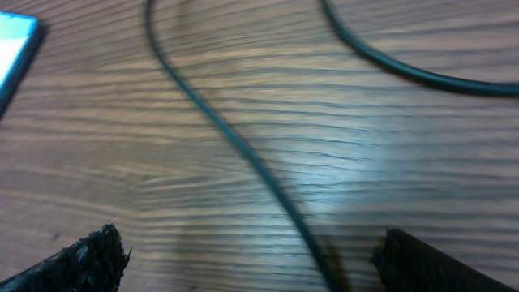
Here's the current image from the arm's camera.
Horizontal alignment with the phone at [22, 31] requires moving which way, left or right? I'd say left.
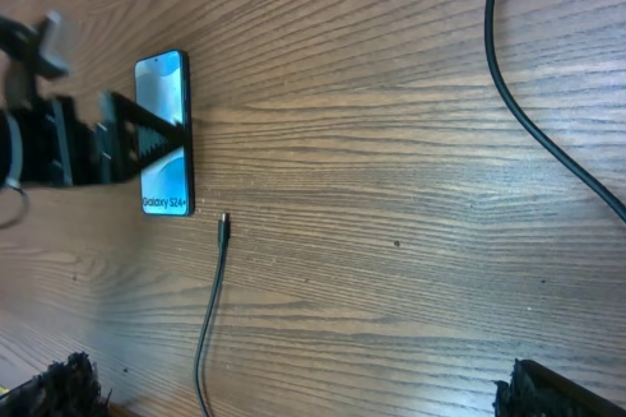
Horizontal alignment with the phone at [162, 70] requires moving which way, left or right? I'd say left.
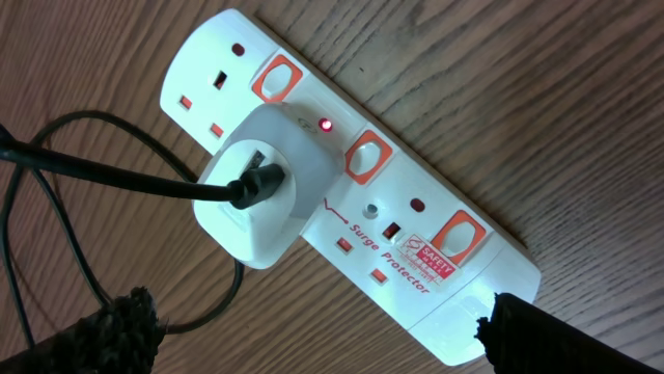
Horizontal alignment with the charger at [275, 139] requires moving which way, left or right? I'd say left.
